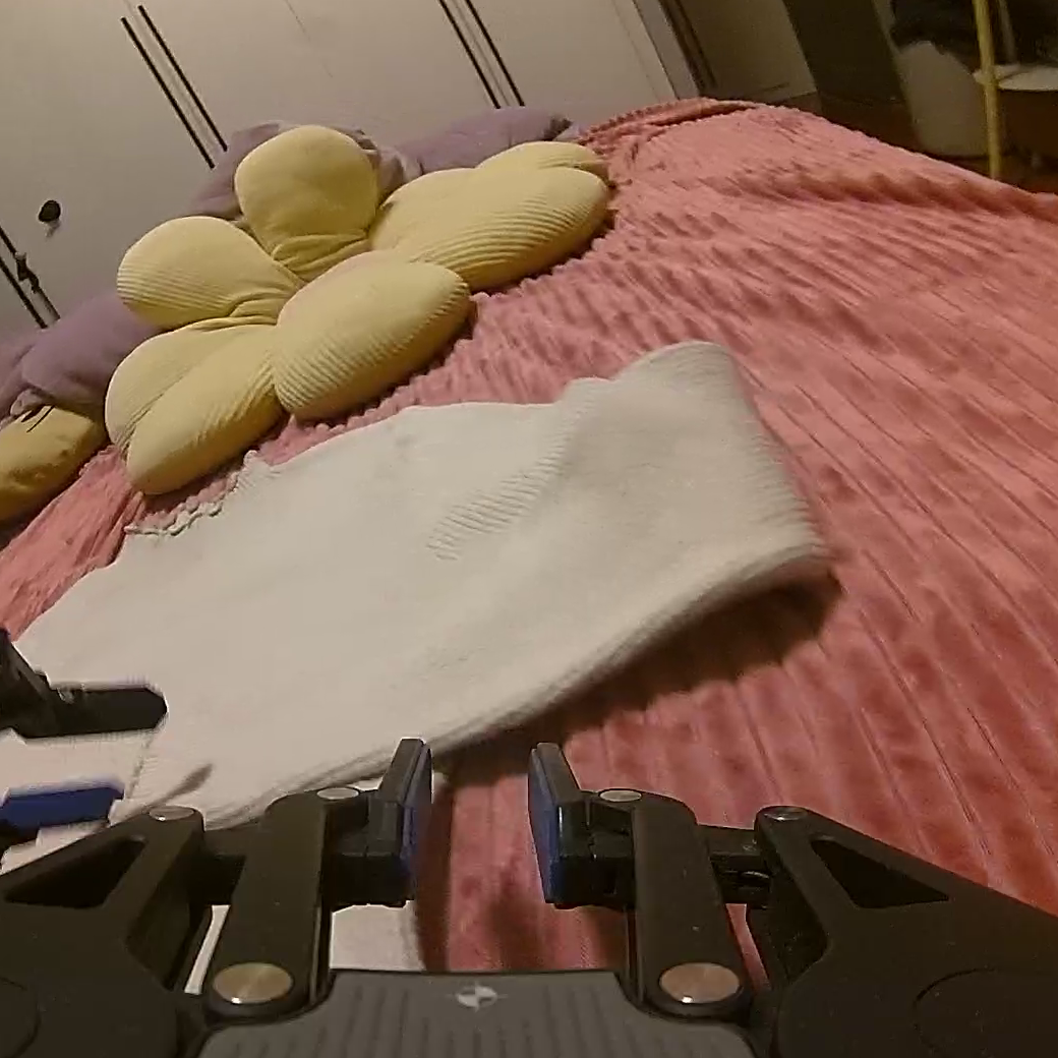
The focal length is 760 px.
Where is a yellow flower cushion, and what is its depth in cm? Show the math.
Pixel: (378, 314)
Edge pixels: (274, 383), (451, 271)
Size in pixels = sqrt((451 - 274)**2 + (383 - 271)**2) = 209 px
Real size ~ 14.6 cm
Depth = focal length * real size / size in pixels = 760 * 14.6 / 209 = 53.1 cm
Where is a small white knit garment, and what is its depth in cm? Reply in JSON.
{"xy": [442, 571], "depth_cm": 28.1}
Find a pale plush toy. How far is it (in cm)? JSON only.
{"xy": [311, 309], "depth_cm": 52.7}
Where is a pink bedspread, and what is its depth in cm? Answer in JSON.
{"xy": [1023, 406], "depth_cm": 20.1}
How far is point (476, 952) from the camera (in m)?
0.162
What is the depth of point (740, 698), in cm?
18.2
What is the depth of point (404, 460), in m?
0.374
